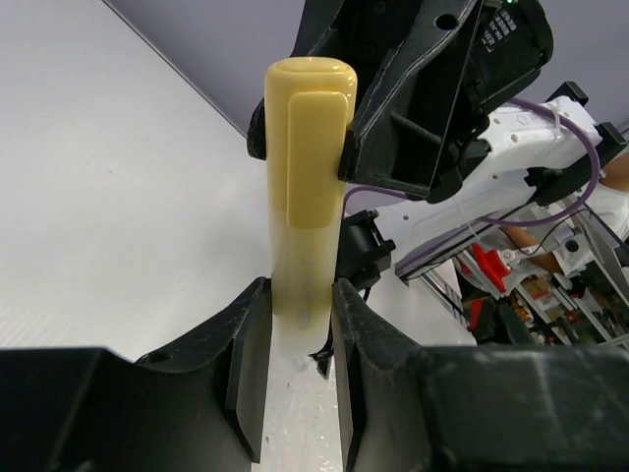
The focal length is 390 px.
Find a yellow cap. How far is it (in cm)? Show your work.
Location: (307, 147)
Endpoints: (310, 57), (310, 227)
Apparent size = 227 − 57 = 170 px
Actual size ≈ 4.9 cm
Depth = focal length × actual size / apparent size = 390 × 4.9 / 170 = 11.2 cm
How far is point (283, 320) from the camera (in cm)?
14.7
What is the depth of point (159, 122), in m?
0.53
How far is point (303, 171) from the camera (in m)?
0.11
